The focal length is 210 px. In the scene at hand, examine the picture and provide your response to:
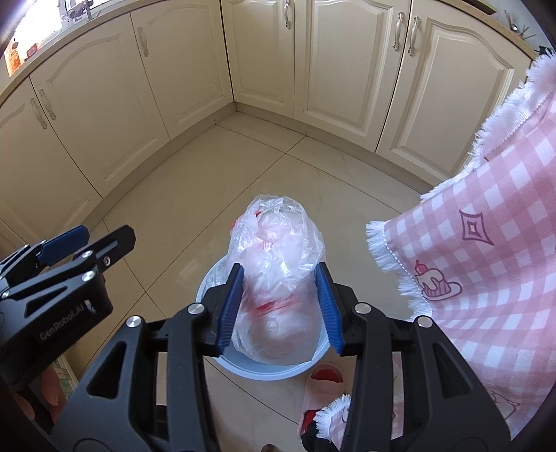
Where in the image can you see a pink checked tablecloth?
(487,243)

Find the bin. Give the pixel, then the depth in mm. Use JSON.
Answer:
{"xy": [223, 361], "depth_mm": 274}

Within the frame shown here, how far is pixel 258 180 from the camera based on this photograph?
839mm

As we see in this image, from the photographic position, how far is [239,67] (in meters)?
0.878

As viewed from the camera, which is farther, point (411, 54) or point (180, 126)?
point (180, 126)

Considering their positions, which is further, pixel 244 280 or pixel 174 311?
pixel 174 311

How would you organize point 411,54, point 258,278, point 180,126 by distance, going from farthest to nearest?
point 180,126, point 411,54, point 258,278

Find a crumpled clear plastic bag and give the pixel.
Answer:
(278, 243)

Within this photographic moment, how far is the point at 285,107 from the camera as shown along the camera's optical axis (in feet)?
3.045

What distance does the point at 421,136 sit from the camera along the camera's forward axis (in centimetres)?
60.5

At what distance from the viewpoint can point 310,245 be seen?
0.384 ft

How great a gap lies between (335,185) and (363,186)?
0.117 meters

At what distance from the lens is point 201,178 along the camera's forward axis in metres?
0.856

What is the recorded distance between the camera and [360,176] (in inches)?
33.04

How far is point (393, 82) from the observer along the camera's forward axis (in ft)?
1.752

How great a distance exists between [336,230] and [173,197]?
64.5cm

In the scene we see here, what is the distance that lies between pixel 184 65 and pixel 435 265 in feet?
3.453

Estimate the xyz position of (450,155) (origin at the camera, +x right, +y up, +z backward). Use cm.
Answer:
(60.8, 20.8, -56.3)

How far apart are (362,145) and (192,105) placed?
81.1cm

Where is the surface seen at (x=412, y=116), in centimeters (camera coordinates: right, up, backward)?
(45.5, 33.4, -57.9)
